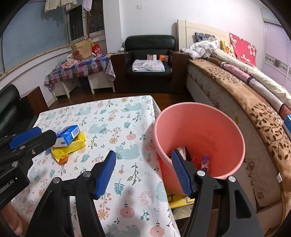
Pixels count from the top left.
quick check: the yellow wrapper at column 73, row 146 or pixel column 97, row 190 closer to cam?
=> Pixel column 97, row 190.
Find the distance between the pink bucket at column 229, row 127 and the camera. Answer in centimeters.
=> 23.9 cm.
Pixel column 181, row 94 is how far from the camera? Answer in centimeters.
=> 134.6 cm.
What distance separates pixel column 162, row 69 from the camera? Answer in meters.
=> 1.162 m.
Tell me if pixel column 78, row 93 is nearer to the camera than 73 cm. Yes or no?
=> No.
